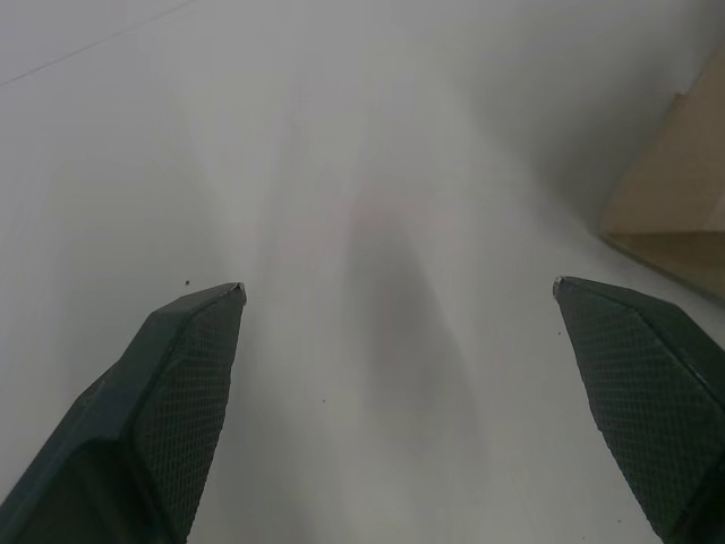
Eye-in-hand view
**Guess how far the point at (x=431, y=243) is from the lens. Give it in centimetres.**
15.1 centimetres.

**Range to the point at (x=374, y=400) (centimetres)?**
12.9 centimetres.

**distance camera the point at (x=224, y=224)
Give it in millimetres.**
158 millimetres.

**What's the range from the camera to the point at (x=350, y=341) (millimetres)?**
138 millimetres.

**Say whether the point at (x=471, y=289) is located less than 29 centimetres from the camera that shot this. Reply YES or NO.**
YES.

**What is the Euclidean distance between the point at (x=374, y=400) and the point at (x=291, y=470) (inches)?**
1.2 inches.

